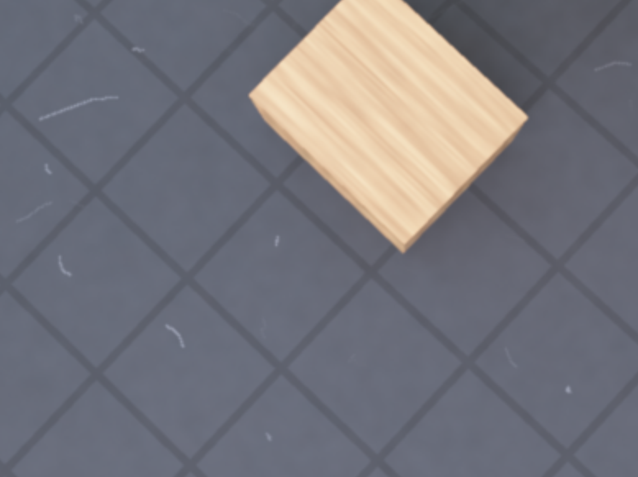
### Depth reading at the block at (387, 112)?
a: 8 centimeters b: 13 centimeters c: 4 centimeters d: 23 centimeters
d

### Estimate how far from the lens point (253, 408) is.
a: 13 centimeters b: 26 centimeters
b

### what is distance of point (538, 117) to the camera
a: 15 centimeters b: 45 centimeters c: 26 centimeters
c

### I'm checking: point (15, 395) further than 38 centimeters from the camera?
a: No b: Yes
a

